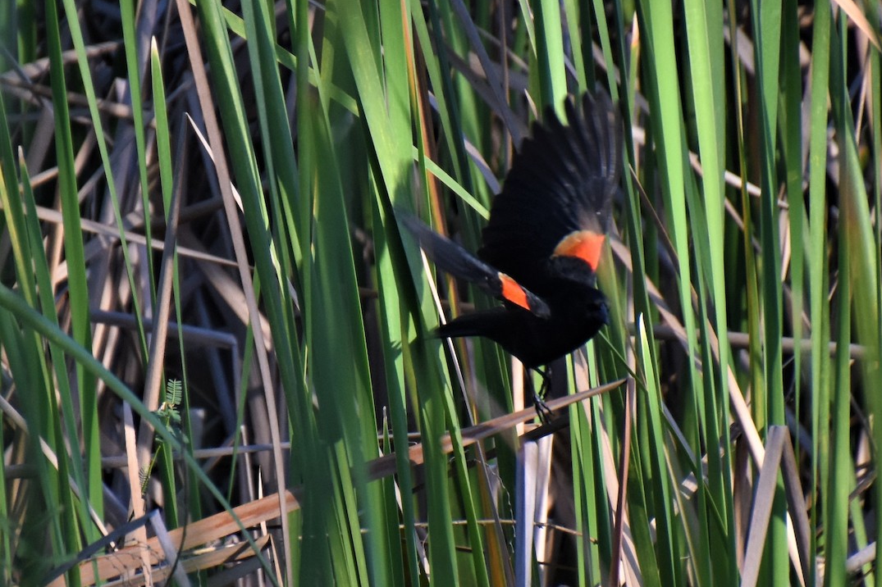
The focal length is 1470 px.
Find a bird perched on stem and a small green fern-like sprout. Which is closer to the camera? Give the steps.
Bird perched on stem: pixel (541, 240), depth ≈ 153.1 cm
Small green fern-like sprout: pixel (167, 420), depth ≈ 126.6 cm
Compare the depths: 126.6 < 153.1
Answer: small green fern-like sprout
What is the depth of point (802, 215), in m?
1.276
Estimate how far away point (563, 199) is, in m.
1.496
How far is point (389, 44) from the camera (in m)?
1.147
